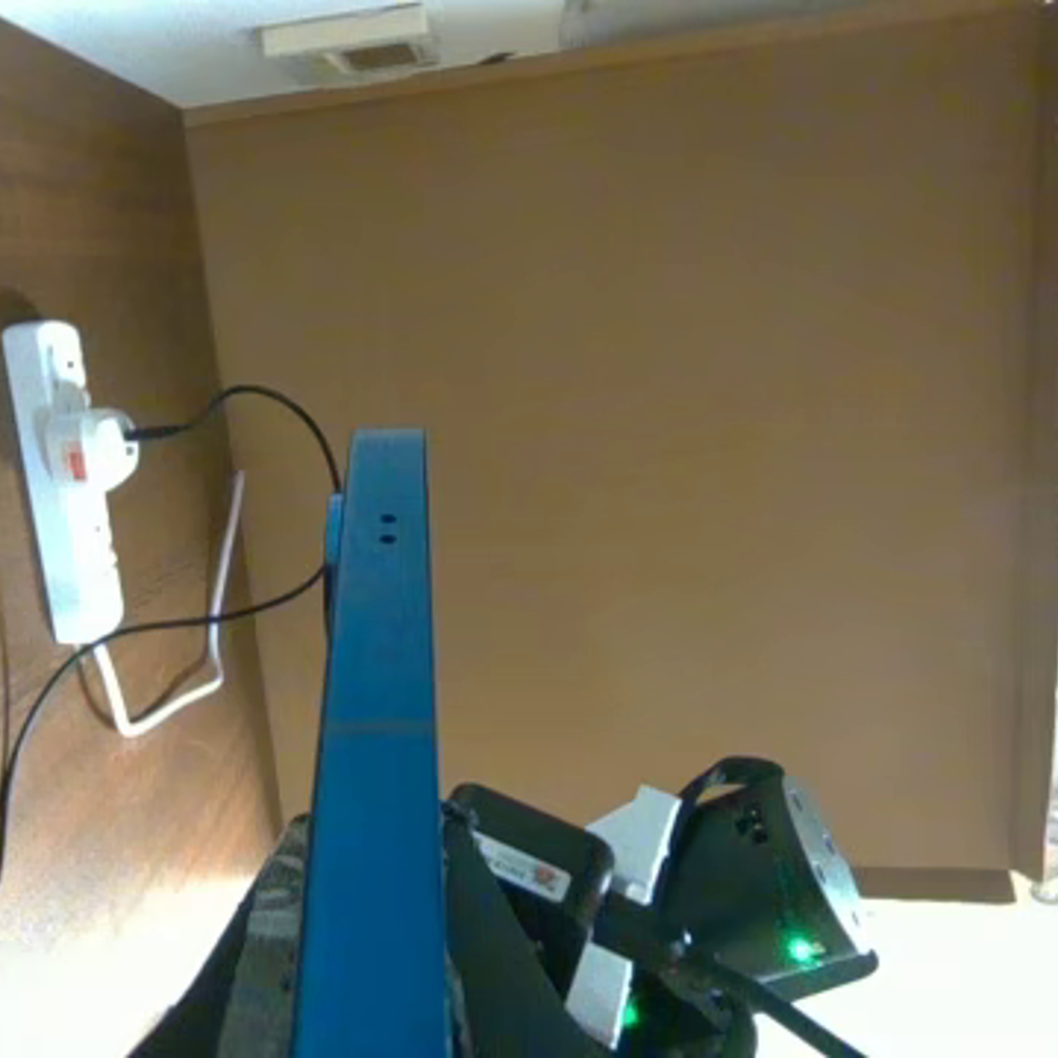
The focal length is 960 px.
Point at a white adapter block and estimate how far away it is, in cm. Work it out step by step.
Pixel: (80, 456)
Edge pixels: (55, 321), (110, 630)
Apparent size = √((110 - 55)² + (630 - 321)²) = 314 px
True size ≈ 20.5 cm
Depth = focal length · true size / apparent size = 960 · 20.5 / 314 = 62.7 cm
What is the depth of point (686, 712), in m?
0.968
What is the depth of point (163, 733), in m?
0.776
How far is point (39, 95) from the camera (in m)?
0.644
